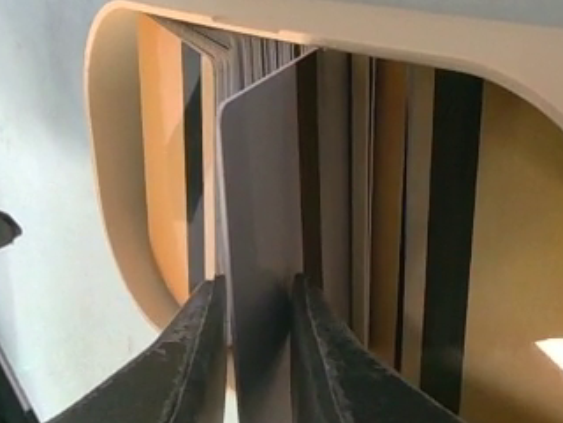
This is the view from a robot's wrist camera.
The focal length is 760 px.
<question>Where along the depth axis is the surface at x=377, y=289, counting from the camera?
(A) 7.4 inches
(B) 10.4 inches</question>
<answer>A</answer>
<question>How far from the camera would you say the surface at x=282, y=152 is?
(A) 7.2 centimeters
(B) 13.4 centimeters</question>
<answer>B</answer>
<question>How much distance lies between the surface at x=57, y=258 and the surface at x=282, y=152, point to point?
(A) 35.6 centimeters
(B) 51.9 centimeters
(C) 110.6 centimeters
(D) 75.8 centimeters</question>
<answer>A</answer>
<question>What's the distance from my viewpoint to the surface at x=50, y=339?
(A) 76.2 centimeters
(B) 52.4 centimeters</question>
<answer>B</answer>
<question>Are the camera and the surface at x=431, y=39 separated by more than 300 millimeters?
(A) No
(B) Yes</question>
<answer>A</answer>
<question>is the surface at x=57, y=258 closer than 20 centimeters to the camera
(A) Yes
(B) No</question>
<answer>B</answer>
